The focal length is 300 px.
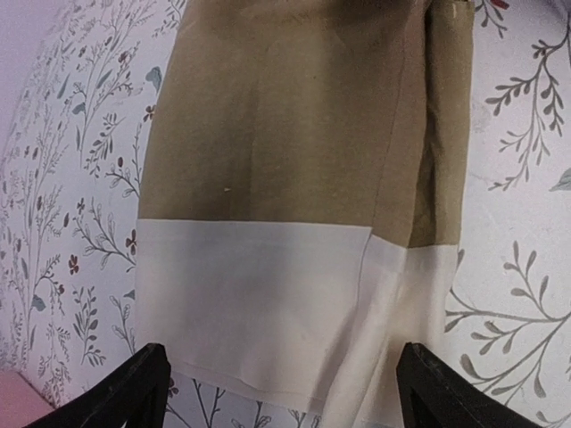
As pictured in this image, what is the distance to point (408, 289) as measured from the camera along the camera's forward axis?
3.97 inches

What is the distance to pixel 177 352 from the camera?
14.2 centimetres

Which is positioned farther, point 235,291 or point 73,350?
point 73,350

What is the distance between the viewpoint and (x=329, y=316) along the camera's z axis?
0.113 meters

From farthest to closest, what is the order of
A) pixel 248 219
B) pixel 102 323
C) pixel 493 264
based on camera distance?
pixel 102 323 > pixel 248 219 > pixel 493 264

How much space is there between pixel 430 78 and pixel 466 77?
16 mm

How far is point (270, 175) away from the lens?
12.7 cm

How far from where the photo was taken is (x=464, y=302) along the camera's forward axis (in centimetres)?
9.6

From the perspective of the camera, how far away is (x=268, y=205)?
4.97 inches

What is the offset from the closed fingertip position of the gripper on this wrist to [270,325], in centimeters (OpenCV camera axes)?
(-0.6, -0.2, 3.0)

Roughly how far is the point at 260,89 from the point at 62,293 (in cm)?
22.0

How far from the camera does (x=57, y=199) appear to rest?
0.218 metres

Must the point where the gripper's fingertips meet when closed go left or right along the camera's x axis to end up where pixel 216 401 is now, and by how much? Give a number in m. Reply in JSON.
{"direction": "left", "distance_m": 0.034}

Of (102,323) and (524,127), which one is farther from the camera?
(102,323)

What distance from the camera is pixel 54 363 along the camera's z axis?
7.72 inches

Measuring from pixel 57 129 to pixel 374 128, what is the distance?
299 mm

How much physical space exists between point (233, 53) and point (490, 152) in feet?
0.426

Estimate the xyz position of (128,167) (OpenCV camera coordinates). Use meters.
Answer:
(-0.100, -0.027, 0.179)

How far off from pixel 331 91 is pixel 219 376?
5.56 inches

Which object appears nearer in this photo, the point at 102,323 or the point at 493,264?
the point at 493,264

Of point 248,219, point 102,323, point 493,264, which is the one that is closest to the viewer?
point 493,264

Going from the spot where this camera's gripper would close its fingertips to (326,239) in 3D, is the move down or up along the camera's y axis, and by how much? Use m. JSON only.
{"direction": "up", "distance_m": 0.041}

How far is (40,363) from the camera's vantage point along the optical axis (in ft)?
0.688

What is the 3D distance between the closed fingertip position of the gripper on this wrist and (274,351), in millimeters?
30

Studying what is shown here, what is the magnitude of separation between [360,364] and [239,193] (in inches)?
3.38

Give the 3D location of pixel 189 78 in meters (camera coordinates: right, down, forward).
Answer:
(-0.051, -0.071, 0.149)

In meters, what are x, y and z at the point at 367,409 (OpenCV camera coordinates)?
(0.034, 0.080, 0.101)
